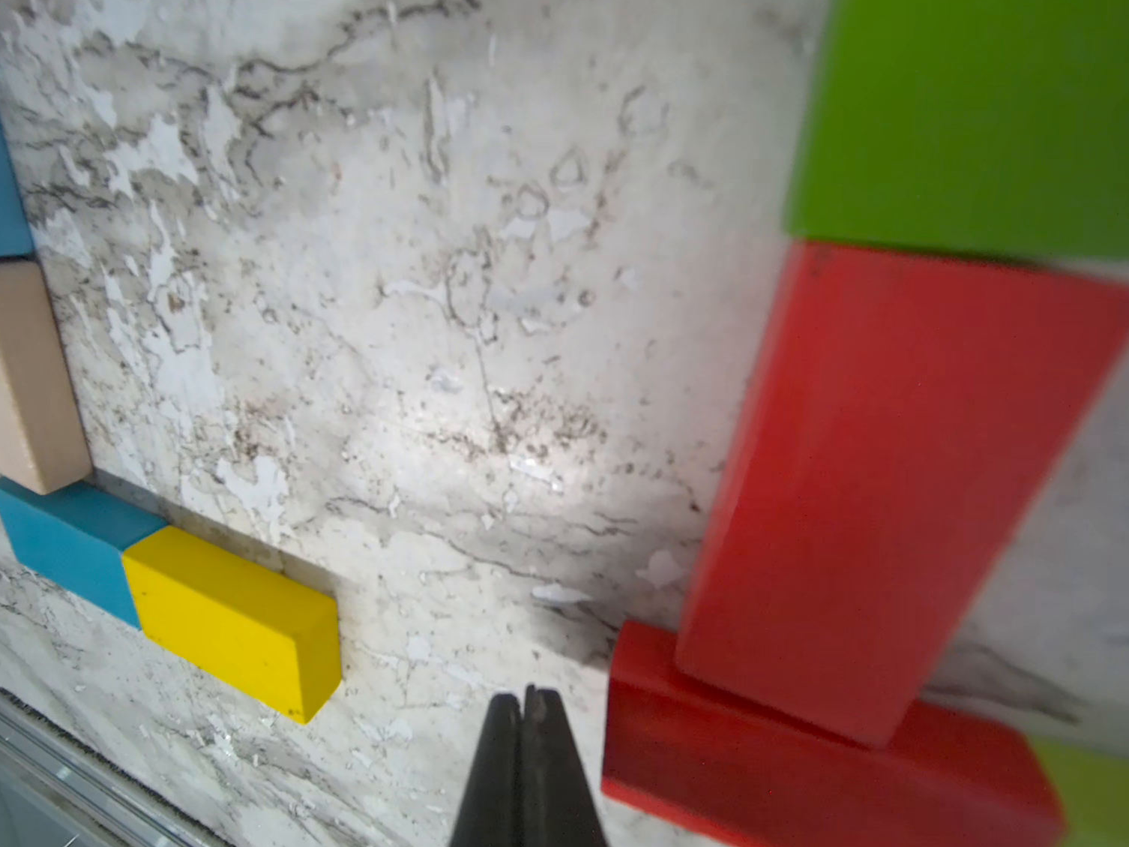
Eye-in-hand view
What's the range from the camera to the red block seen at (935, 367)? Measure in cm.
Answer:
5 centimeters
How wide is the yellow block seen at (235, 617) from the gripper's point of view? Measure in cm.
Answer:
3 centimeters
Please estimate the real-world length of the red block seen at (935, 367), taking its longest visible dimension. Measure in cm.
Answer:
6 centimeters
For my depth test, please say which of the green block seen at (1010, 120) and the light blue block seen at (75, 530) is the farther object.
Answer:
the light blue block
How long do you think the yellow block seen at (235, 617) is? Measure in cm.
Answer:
7 centimeters
